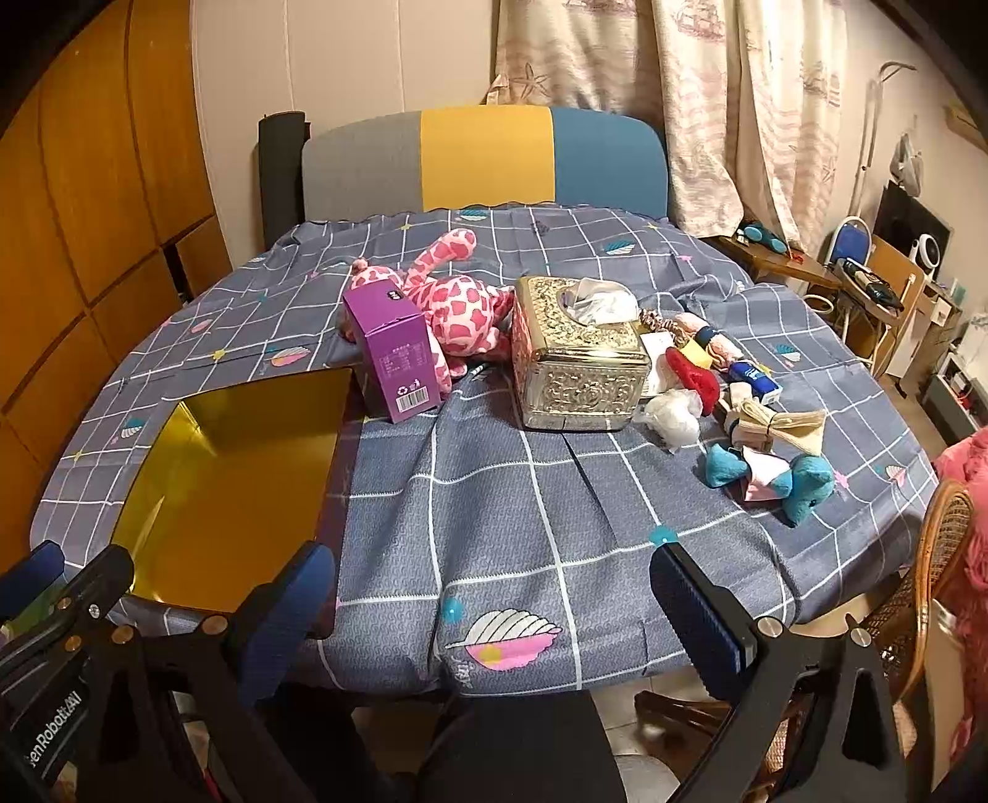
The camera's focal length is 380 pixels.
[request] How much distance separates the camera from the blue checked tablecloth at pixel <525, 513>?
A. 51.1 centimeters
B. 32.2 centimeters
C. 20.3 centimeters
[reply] B
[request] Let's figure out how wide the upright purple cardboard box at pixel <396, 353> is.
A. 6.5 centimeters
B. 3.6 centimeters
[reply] A
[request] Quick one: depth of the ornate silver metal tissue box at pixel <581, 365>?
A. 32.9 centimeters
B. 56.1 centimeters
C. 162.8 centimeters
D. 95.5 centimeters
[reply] A
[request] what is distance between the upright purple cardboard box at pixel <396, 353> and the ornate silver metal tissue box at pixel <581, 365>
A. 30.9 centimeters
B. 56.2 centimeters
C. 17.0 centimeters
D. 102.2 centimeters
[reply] C
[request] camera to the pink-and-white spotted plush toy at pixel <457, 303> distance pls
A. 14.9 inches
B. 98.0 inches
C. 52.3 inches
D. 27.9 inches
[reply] A
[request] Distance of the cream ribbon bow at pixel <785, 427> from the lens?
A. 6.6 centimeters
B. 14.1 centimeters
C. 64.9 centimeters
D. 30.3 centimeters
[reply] D
